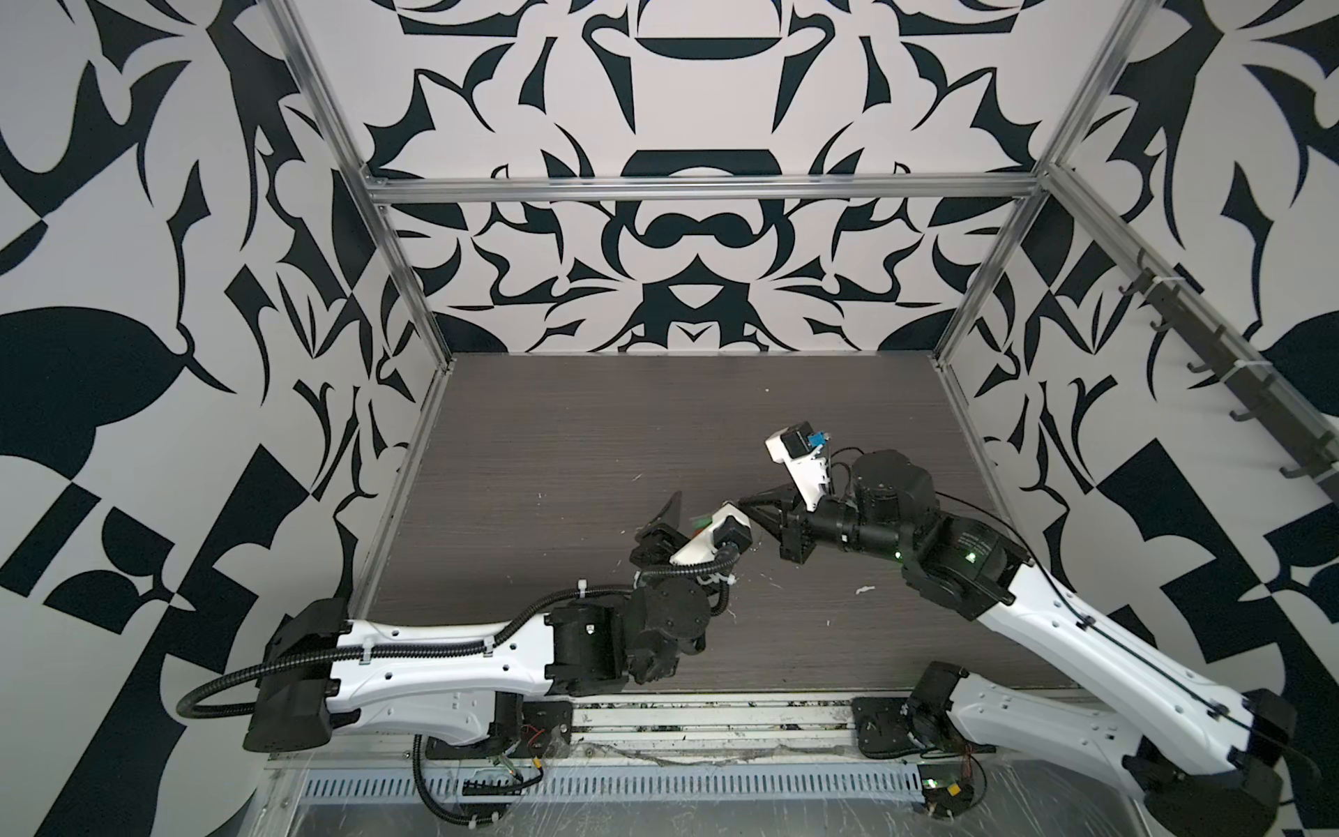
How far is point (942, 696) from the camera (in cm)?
64.6
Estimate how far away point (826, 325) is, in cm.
123.1
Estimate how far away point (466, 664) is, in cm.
45.5
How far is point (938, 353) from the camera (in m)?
1.260
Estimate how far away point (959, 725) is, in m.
0.624
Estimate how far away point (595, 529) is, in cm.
95.9
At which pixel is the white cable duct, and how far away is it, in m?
(362, 782), 0.714 m
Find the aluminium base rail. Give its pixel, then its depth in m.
(604, 727), 0.763 m
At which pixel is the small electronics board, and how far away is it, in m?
(946, 789), 0.710 m
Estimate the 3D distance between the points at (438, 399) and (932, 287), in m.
1.126
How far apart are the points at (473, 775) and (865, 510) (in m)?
0.644
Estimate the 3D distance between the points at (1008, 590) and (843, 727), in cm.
42.5
